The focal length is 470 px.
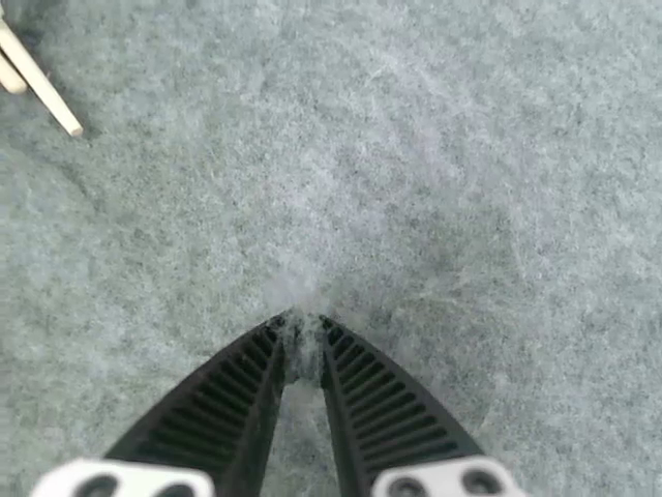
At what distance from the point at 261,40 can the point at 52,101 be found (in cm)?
7.9

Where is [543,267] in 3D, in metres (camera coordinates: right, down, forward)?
(0.086, 0.008, 0.198)

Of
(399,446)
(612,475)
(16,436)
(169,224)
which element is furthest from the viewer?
(612,475)

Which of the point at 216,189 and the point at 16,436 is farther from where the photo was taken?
the point at 216,189

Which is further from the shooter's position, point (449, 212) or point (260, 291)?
point (449, 212)

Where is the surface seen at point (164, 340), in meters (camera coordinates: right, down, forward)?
(-0.055, 0.028, 0.147)

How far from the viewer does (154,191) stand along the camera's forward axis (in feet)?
0.517

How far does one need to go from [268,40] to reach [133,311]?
11.5 cm

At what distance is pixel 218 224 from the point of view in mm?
161

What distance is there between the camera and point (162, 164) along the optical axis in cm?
16.1

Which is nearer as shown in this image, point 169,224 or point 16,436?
point 16,436

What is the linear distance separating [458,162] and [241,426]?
146 mm

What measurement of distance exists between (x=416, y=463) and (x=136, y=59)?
0.161 metres

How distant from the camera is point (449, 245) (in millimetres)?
186

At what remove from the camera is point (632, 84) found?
0.808 feet

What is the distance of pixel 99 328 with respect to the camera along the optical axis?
14.2 cm

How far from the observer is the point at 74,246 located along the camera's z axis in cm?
14.6

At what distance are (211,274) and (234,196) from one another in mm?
29

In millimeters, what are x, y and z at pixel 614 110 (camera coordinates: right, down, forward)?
(139, -70, 237)

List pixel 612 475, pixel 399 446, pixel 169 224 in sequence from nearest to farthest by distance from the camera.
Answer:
pixel 399 446
pixel 169 224
pixel 612 475

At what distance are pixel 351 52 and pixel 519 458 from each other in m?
0.173

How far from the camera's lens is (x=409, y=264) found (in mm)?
179

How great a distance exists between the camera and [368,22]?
204 millimetres
